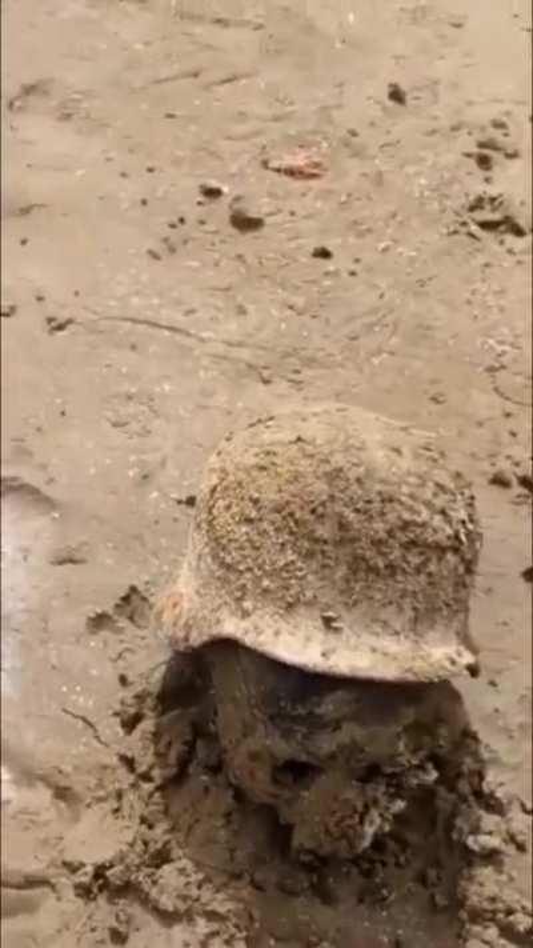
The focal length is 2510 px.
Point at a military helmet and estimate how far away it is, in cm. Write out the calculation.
Location: (332, 548)
Edges: (193, 524), (473, 575)
Size in pixels = √((473 - 193)² + (575 - 524)²) = 285 px
Physical size ≈ 24.5 cm
Depth = focal length × physical size / size in pixels = 2510 × 24.5 / 285 = 215.8 cm
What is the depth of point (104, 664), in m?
2.40
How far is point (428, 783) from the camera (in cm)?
229.4
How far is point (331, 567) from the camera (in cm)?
214.5
